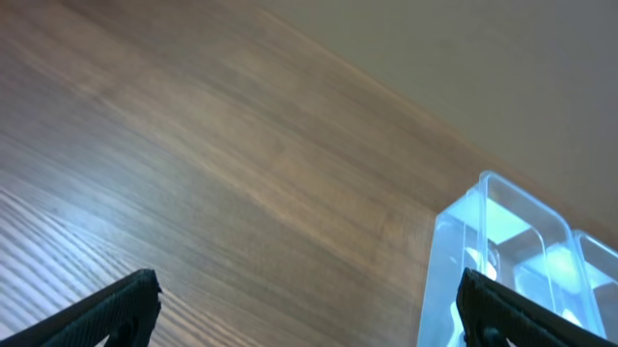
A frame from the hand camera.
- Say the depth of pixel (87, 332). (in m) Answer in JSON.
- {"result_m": 0.066}
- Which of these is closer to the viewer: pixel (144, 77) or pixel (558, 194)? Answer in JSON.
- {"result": "pixel (144, 77)"}
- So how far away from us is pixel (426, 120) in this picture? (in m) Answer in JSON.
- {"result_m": 0.590}
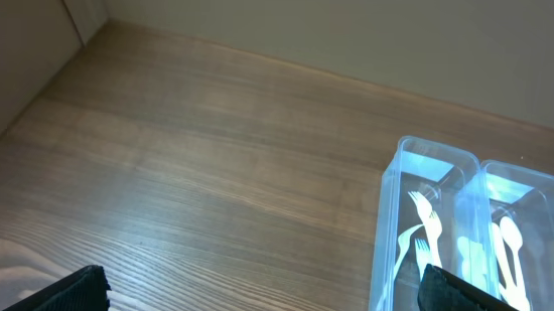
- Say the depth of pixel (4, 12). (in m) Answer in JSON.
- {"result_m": 0.533}
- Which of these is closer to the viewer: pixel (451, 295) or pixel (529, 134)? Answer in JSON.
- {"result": "pixel (451, 295)"}
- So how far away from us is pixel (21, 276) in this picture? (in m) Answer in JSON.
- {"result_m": 0.456}
